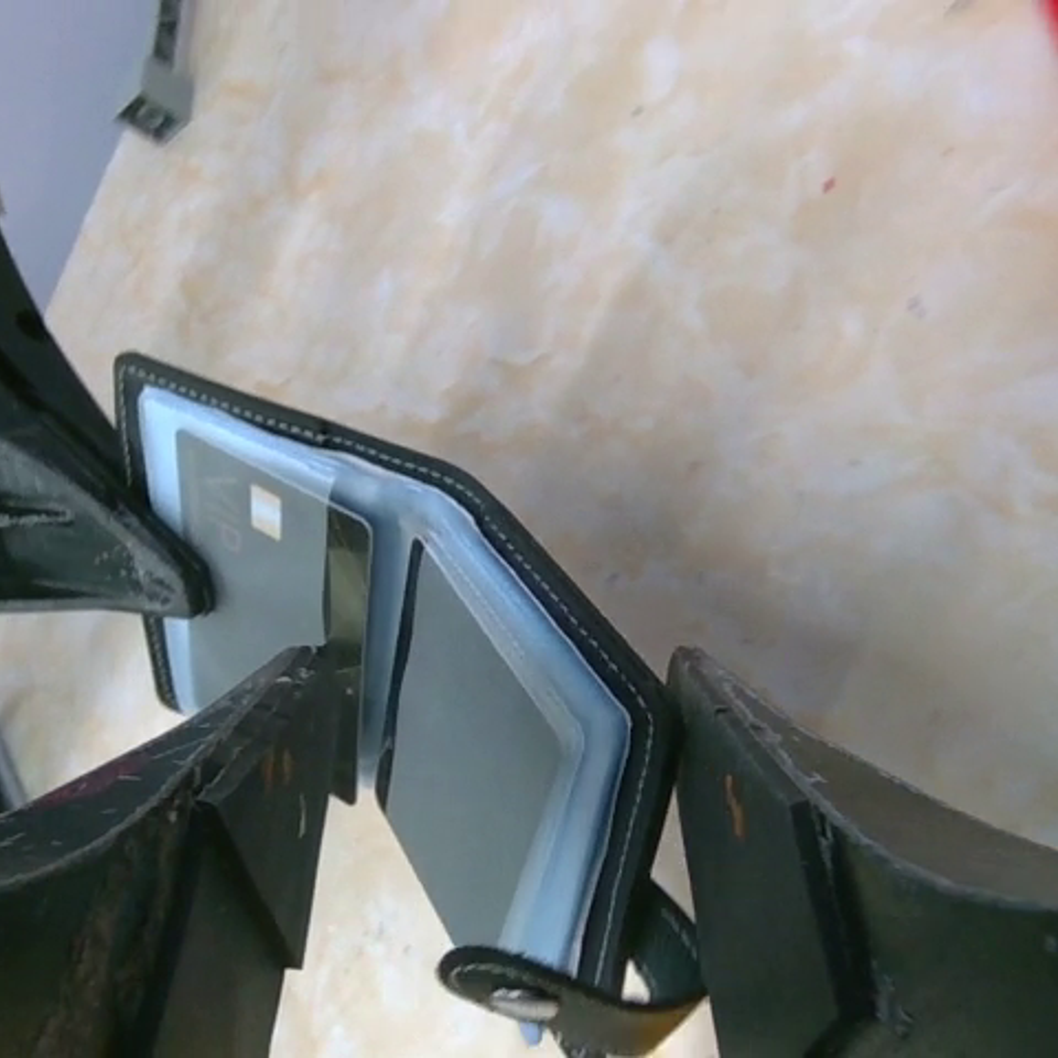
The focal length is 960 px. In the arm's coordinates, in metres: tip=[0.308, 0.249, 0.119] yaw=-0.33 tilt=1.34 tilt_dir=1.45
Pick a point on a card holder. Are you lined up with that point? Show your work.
Card holder: at (640, 931)
Going straight down, the gripper lands at: (523, 675)
Gap right in the image ≈ 0.009 m
Gap up in the image ≈ -0.038 m
Image right, in the arm's axes = (cos(yaw), sin(yaw)) = (cos(-0.33), sin(-0.33)) = (0.946, -0.324)
Image up, in the arm's axes = (-sin(yaw), cos(yaw)) = (0.324, 0.946)
Move = gap right · image right + gap up · image up = 0.009 · (0.946, -0.324) + (-0.038) · (0.324, 0.946) = (-0.004, -0.039) m
Goal = tip + move = (0.308, 0.249) + (-0.004, -0.039) = (0.304, 0.210) m
Distance to move = √((-0.004)² + (-0.039)²) = 0.039 m
Lined up (within 0.02 m)? 0.039 ≥ 0.02, so no
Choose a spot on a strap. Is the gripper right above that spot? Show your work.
Strap: at (523, 1001)
Going straight down, the gripper lands at: (523, 675)
Gap right in the image ≈ -0.002 m
Gap up in the image ≈ -0.047 m
Image right, in the arm's axes = (cos(yaw), sin(yaw)) = (cos(-0.33), sin(-0.33)) = (0.946, -0.324)
Image up, in the arm's axes = (-sin(yaw), cos(yaw)) = (0.324, 0.946)
Move = gap right · image right + gap up · image up = -0.002 · (0.946, -0.324) + (-0.047) · (0.324, 0.946) = (-0.017, -0.044) m
Goal = tip + move = (0.308, 0.249) + (-0.017, -0.044) = (0.291, 0.205) m
Distance to move = √((-0.017)² + (-0.044)²) = 0.047 m
Lined up (within 0.02 m)? 0.047 ≥ 0.02, so no
